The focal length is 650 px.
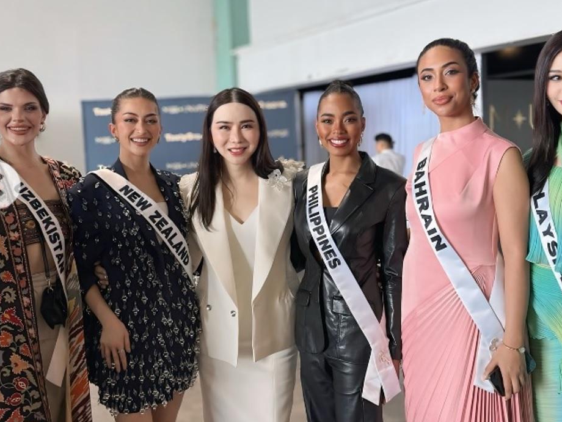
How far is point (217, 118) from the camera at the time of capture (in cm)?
221

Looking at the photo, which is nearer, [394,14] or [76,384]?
[76,384]

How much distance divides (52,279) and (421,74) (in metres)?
1.39

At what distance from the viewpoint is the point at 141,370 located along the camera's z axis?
2173 millimetres

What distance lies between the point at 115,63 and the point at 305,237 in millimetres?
5975

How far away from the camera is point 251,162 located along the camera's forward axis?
7.59ft

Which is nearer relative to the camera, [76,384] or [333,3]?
[76,384]

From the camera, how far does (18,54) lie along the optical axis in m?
6.88

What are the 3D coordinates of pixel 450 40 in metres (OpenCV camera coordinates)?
(0.48, -0.48, 1.82)

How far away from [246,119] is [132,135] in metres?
0.39

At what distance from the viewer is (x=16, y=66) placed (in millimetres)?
6923

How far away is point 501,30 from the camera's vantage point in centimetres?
440

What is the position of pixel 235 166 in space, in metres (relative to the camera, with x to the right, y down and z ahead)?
(-0.16, -0.16, 2.28)

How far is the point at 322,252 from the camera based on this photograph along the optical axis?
2036 mm

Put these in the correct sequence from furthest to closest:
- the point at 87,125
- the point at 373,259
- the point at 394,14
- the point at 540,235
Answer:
the point at 87,125 → the point at 394,14 → the point at 373,259 → the point at 540,235

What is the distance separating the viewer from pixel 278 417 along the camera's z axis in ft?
7.46

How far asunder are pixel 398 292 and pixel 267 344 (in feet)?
1.58

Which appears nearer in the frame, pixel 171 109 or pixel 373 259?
pixel 373 259

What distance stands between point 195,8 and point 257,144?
620 centimetres

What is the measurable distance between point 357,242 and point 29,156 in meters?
1.19

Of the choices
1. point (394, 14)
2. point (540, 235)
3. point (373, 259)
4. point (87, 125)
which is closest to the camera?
point (540, 235)

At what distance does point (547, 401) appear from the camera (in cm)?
175

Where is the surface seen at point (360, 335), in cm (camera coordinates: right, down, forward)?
(25, 39, 204)
